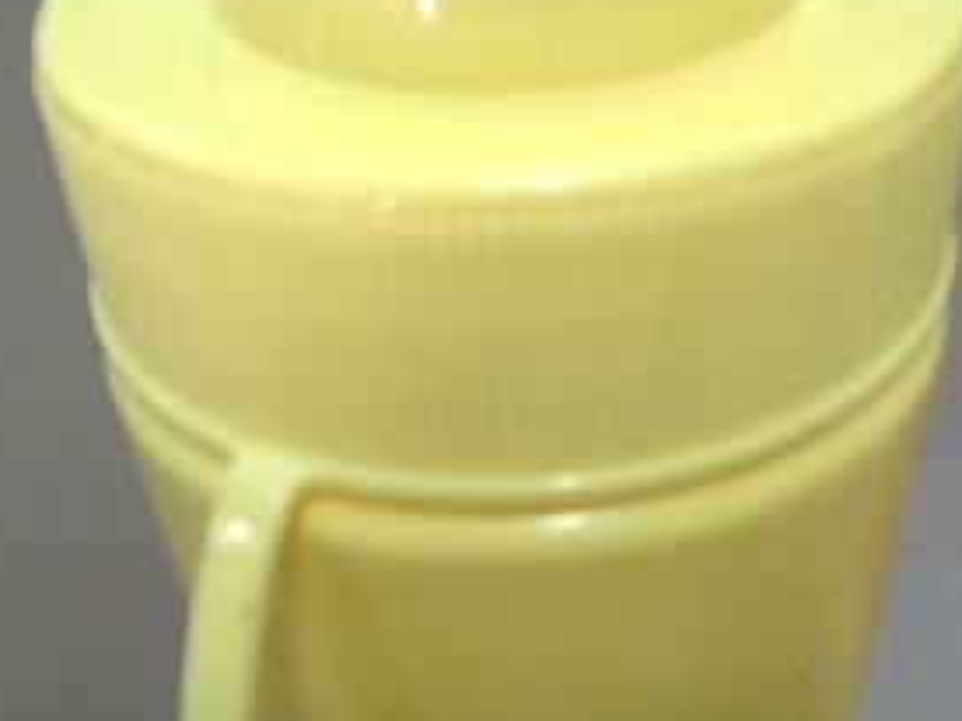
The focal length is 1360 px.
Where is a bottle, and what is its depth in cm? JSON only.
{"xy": [512, 138], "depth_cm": 6.7}
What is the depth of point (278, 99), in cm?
7.0
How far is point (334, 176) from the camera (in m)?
0.065
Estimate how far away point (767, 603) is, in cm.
8.5
